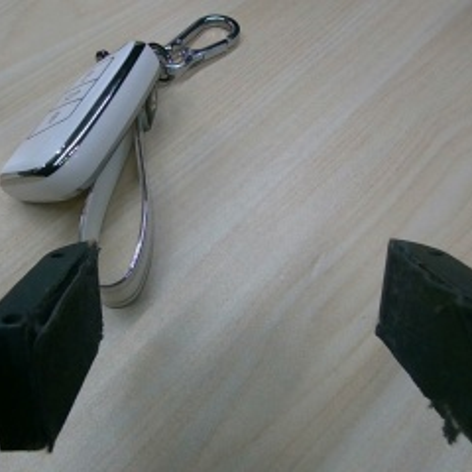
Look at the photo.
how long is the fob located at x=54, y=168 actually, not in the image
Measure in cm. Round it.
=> 7cm.
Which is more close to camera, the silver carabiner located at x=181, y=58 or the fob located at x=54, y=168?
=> The fob.
